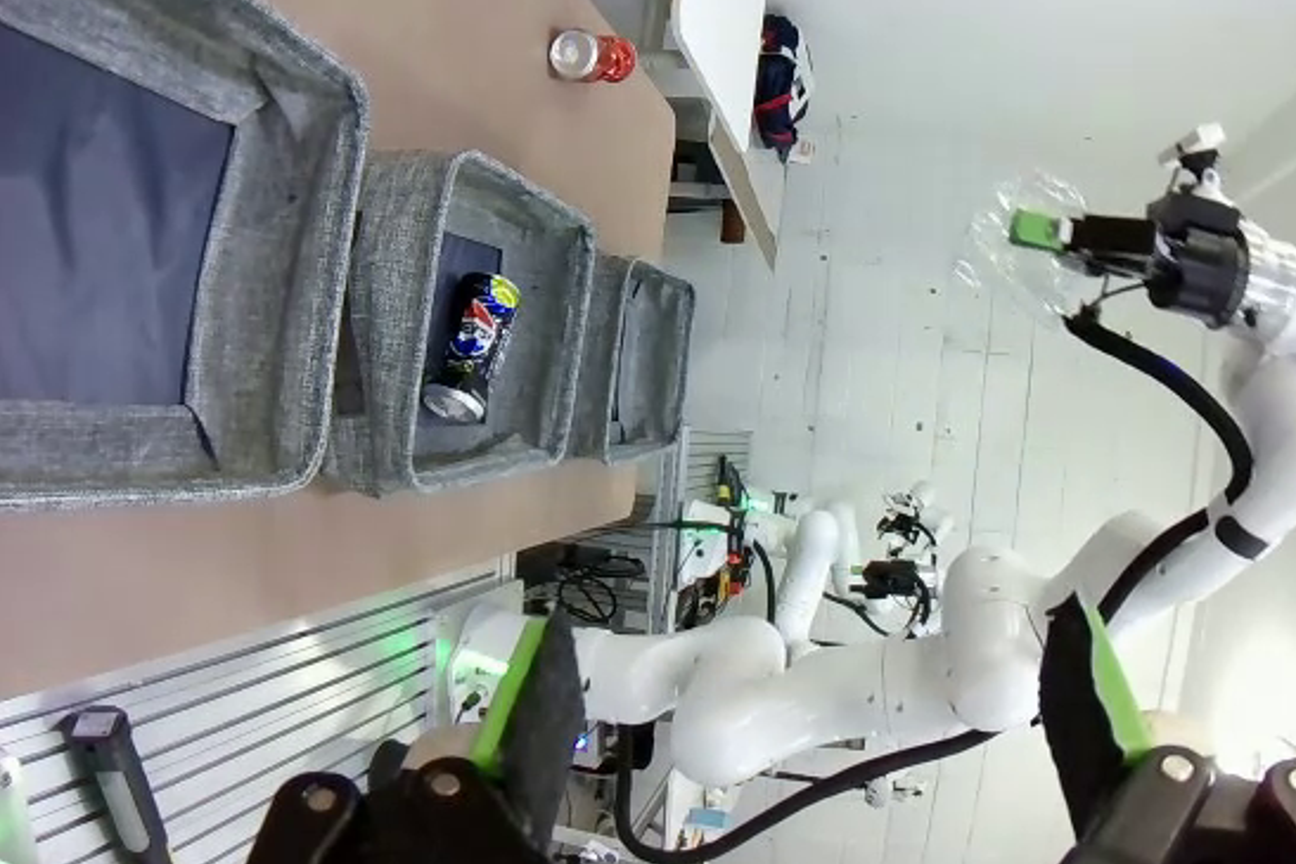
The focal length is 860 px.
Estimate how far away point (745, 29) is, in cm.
166.3
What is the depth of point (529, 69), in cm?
75.2
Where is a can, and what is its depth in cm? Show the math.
Location: (456, 394)
Edge pixels: (447, 421), (496, 275)
Size in the image = √((496 - 447)² + (421 - 275)²) = 154 px
Actual size ≈ 12.2 cm
Depth = focal length × actual size / size in the image = 860 × 12.2 / 154 = 68.1 cm
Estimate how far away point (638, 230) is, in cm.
112.0
